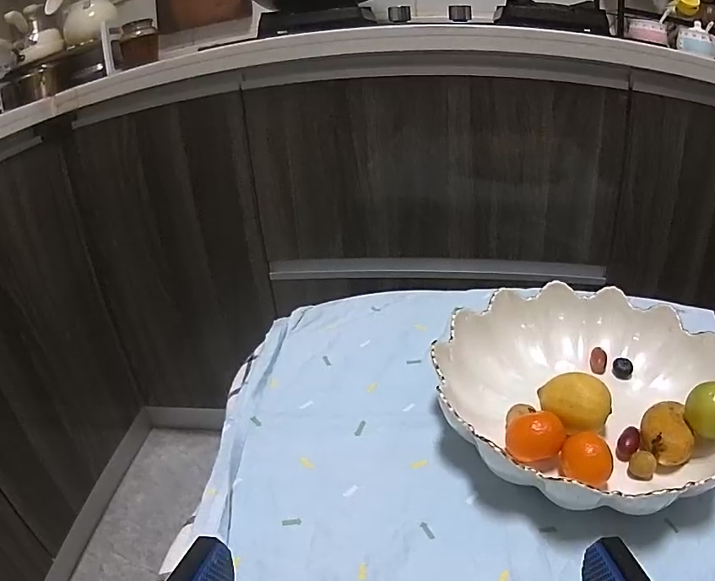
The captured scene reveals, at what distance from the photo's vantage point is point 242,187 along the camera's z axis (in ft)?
2.764

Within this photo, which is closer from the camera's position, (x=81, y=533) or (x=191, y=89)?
(x=191, y=89)

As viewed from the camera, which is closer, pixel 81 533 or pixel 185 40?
pixel 81 533

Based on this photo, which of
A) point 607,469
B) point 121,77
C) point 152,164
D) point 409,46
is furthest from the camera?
point 152,164

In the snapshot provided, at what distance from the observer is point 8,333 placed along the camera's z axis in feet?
2.361

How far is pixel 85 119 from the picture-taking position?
81.1 cm

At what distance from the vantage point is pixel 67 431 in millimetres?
852

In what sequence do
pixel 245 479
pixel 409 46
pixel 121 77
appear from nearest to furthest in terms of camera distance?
1. pixel 245 479
2. pixel 409 46
3. pixel 121 77

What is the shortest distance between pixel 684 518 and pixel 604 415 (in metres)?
0.107

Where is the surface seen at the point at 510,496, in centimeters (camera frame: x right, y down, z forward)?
(11.5, 15.3, 35.7)

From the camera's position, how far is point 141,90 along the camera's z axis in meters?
0.779

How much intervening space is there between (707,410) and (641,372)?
0.408 ft

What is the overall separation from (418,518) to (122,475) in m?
0.918

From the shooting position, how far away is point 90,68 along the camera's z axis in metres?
1.135

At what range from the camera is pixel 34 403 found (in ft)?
2.520

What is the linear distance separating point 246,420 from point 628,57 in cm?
68.6

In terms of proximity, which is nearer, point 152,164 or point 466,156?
point 466,156

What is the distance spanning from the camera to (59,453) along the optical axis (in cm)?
81.9

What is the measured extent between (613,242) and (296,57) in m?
0.570

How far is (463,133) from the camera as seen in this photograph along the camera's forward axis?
748 mm

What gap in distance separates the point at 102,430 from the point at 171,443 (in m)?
0.202

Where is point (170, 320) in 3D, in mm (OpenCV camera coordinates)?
(-372, 47, 993)

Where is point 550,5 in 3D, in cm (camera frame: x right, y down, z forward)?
(33.6, -55.8, 82.8)
